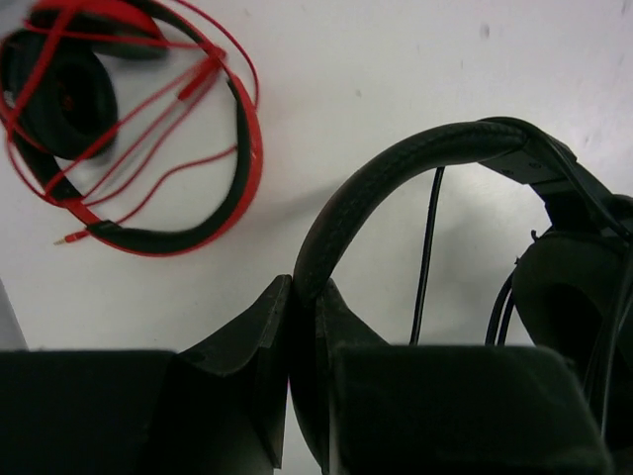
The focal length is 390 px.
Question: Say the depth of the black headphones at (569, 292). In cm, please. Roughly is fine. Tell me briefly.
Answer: Around 19 cm.

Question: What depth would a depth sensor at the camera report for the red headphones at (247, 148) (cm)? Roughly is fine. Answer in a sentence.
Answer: I'd estimate 27 cm.

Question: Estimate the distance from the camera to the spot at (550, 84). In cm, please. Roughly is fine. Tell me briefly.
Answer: Approximately 27 cm.

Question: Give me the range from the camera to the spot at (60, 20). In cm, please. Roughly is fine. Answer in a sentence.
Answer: Its depth is about 24 cm.

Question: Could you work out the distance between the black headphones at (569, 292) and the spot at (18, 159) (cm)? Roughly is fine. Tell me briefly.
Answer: 44 cm or so.

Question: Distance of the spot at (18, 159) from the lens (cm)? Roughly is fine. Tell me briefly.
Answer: Approximately 34 cm.

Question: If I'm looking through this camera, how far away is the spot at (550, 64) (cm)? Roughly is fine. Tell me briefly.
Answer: Estimated at 27 cm.

